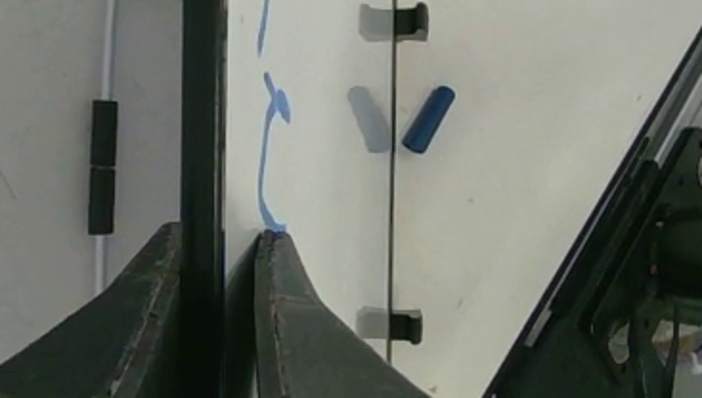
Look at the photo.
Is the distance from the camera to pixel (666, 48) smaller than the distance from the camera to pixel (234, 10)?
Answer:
No
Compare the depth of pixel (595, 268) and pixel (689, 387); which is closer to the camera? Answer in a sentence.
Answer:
In the depth comparison of pixel (595, 268) and pixel (689, 387), the closer one is pixel (595, 268).
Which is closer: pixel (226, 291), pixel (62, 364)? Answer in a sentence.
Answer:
In the comparison between pixel (226, 291) and pixel (62, 364), the closer to the camera is pixel (62, 364).
